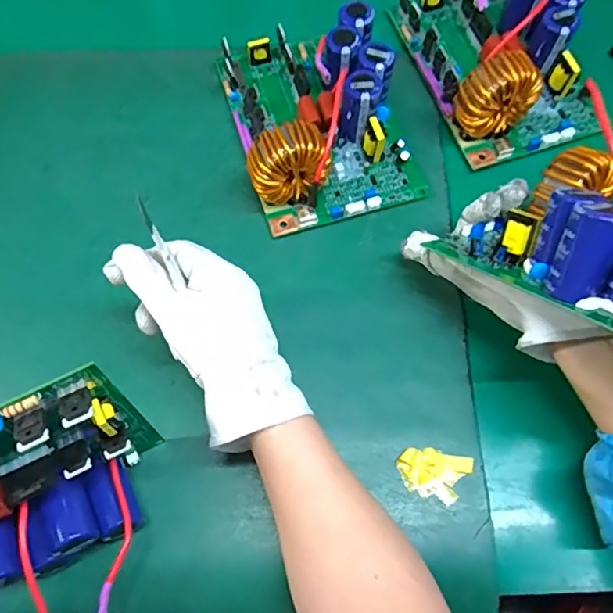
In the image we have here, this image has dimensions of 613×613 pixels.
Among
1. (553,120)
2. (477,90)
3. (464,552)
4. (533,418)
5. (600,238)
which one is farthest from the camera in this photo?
(553,120)

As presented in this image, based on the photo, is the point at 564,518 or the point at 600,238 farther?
the point at 564,518

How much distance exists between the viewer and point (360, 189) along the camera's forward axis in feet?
1.55

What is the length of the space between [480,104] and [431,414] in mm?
253

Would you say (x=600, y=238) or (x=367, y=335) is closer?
(x=600, y=238)

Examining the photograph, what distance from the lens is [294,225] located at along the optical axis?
458 millimetres

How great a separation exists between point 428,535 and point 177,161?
376mm

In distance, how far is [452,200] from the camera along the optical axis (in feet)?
1.55

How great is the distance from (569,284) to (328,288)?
182 mm

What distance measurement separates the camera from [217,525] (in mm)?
359

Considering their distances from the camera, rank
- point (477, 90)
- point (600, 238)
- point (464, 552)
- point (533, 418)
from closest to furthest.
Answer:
point (600, 238), point (464, 552), point (533, 418), point (477, 90)

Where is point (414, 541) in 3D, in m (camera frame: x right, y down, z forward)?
(0.076, 0.165, 0.362)

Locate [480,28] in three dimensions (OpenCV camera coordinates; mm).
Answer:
(155, -247, 518)

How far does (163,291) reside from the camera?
13.02 inches

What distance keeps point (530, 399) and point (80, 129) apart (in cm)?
45.0

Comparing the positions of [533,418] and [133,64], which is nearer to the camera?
[533,418]

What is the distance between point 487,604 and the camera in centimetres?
34.7

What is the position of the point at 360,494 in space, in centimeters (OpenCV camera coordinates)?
(3.3, 11.7, 32.3)

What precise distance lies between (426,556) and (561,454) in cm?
12.5

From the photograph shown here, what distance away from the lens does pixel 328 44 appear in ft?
1.52

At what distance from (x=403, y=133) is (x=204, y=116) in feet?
0.59

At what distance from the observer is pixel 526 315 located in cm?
34.6

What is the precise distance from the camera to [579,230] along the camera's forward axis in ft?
1.00
